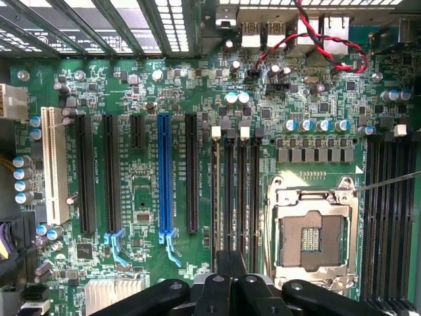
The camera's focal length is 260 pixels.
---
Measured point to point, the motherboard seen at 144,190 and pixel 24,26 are 142mm apart.
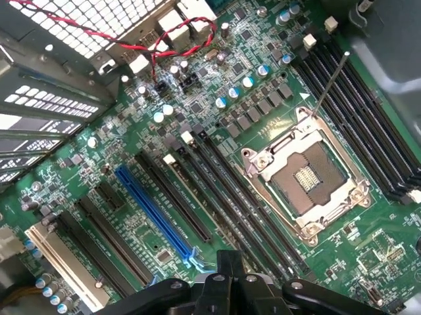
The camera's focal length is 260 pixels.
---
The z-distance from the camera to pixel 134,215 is 215mm.
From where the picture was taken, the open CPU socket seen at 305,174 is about 215mm away.
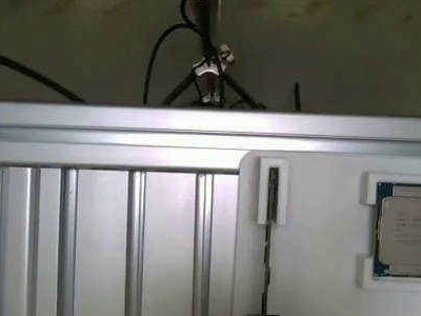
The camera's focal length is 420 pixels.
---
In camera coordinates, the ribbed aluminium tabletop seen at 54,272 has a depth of 241mm.
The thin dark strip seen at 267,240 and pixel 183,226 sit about 50mm from each other.
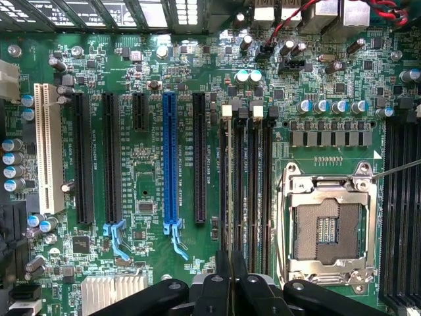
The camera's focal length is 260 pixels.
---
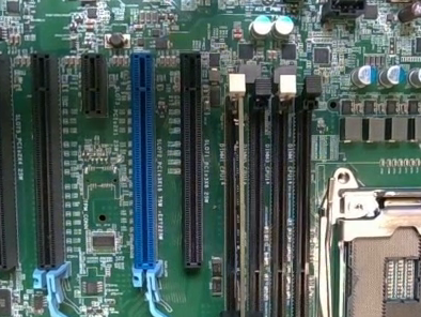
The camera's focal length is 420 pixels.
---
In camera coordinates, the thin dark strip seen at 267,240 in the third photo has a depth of 227mm.
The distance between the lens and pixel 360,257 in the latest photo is 190mm.
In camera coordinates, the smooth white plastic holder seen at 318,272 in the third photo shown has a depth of 230mm.
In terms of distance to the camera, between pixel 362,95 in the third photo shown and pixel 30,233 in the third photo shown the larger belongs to pixel 362,95 in the third photo shown.
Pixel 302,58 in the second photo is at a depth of 190mm.
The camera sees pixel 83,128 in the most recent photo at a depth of 184mm.
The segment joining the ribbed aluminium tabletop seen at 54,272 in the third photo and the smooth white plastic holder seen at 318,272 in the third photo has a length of 151mm.
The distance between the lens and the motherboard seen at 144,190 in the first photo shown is 205mm.
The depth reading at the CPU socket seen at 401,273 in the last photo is 192mm.
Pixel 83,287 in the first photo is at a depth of 210mm.
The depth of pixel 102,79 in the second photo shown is 195mm.
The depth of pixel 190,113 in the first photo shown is 196mm.
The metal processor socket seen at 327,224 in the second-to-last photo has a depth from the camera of 195mm.
